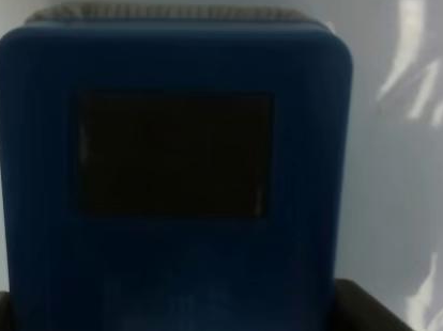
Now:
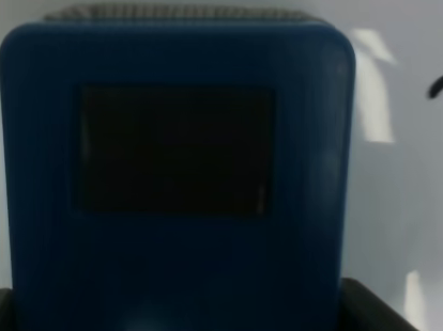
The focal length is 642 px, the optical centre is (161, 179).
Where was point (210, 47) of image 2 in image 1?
moved
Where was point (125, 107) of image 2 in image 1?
moved
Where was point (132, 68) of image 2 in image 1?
moved
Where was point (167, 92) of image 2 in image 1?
moved
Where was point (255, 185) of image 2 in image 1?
moved
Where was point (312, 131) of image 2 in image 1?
moved
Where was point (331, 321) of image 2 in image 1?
moved
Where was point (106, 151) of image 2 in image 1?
moved
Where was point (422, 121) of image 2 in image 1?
out of view
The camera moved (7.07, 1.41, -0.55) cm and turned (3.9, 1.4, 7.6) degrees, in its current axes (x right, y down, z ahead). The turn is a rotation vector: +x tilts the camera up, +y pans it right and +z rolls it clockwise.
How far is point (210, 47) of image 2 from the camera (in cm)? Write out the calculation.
In image 1: it moved, so can't triangulate
Estimated depth ~ 9.3 cm
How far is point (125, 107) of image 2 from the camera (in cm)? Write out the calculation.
In image 1: it moved, so can't triangulate
Estimated depth ~ 9.5 cm
